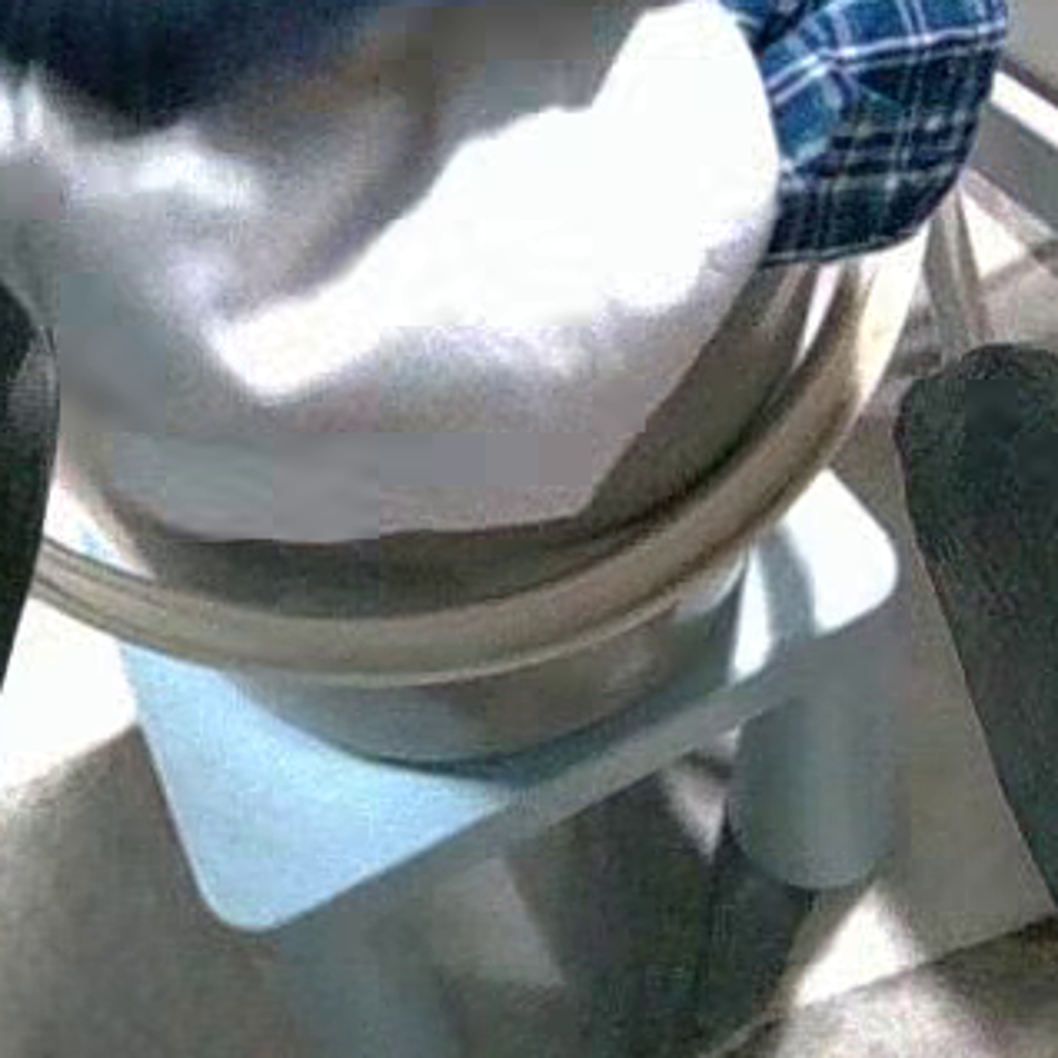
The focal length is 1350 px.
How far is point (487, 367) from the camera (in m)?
0.230
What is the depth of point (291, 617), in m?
0.321
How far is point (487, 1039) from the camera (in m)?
0.716
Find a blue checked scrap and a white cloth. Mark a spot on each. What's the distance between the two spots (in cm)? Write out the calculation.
Blue checked scrap: pixel (880, 21), depth ≈ 24.5 cm
White cloth: pixel (390, 294), depth ≈ 22.8 cm
Offset across the image ≈ 10.3 cm
Depth offset = 24.5 - 22.8 = 1.7 cm
Straight-line distance = sqrt(offset across the image^2 + depth offset^2) = sqrt(10.3^2 + 1.7^2) = 10.4 cm
